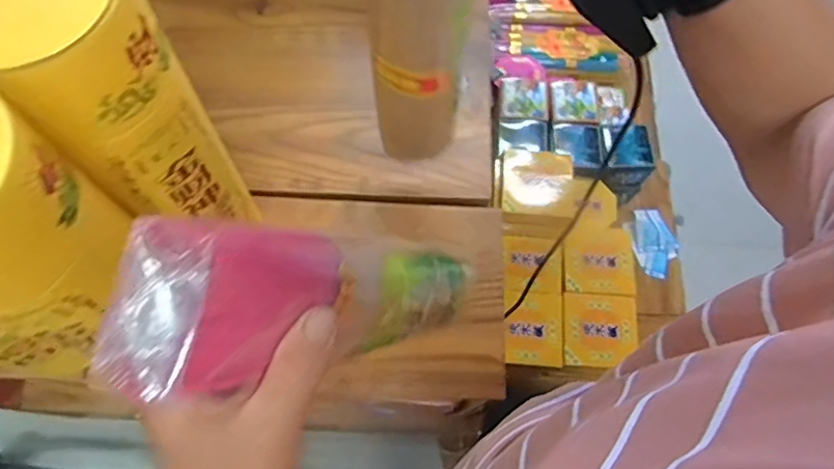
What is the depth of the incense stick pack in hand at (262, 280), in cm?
31.6
